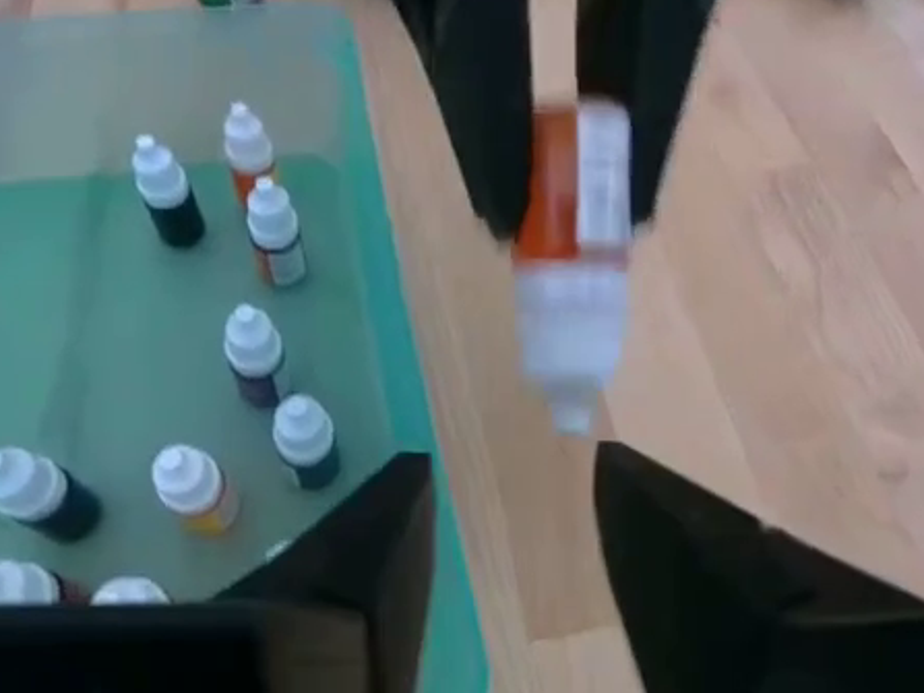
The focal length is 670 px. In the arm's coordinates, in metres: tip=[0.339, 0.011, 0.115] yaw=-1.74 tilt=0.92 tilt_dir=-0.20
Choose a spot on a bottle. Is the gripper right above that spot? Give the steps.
Bottle: at (32, 491)
Where the gripper would land: (516, 466)
Offset right in the picture ≈ -0.123 m
Offset up in the picture ≈ 0.022 m (as if seen from straight overhead; perspective puts the point's pixel below the landing spot)
Picture right, in the arm's axes = (cos(yaw), sin(yaw)) = (cos(-1.74), sin(-1.74)) = (-0.168, -0.986)
Picture up, in the arm's axes = (-sin(yaw), cos(yaw)) = (0.986, -0.168)
Move = offset right × picture right + offset up × picture up = -0.123 × (-0.168, -0.986) + 0.022 × (0.986, -0.168) = (0.042, 0.118) m
New position = tip + move = (0.339, 0.011) + (0.042, 0.118) = (0.381, 0.129) m
Length of the move = √(0.042² + 0.118²) = 0.125 m
Lined up (within 0.02 m)? 0.125 ≥ 0.02, so no
